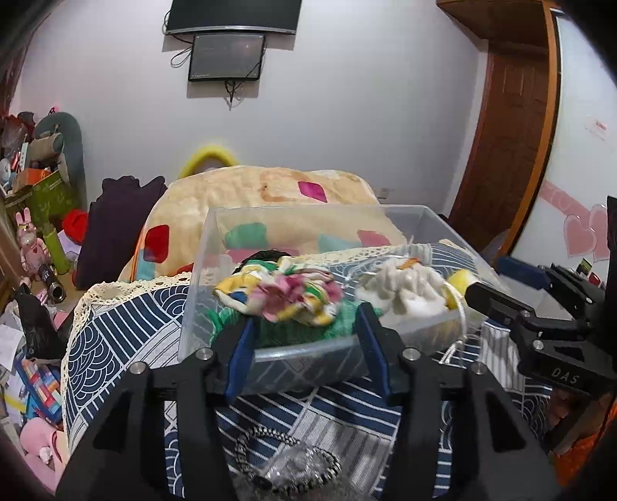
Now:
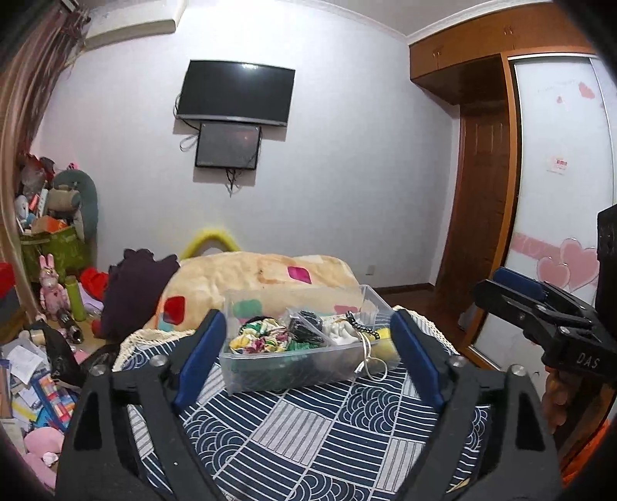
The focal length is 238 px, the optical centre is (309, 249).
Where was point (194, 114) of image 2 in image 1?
[186, 27]
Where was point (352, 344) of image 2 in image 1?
[445, 314]
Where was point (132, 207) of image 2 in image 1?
[120, 135]
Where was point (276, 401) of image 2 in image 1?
[296, 412]
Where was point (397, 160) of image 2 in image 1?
[418, 81]
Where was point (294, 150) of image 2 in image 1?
[304, 60]
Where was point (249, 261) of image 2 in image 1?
[251, 175]
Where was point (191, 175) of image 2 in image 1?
[185, 91]
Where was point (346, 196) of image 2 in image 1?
[361, 113]
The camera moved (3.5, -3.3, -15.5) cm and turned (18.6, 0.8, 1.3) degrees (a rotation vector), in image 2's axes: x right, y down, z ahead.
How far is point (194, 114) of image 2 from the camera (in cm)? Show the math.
In image 1: (186, 27)
Lens distortion: too large to triangulate
Depth ≈ 116.9 cm
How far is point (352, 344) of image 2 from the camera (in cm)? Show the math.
In image 1: (445, 314)
Lens distortion: too large to triangulate
Depth ≈ 27.2 cm
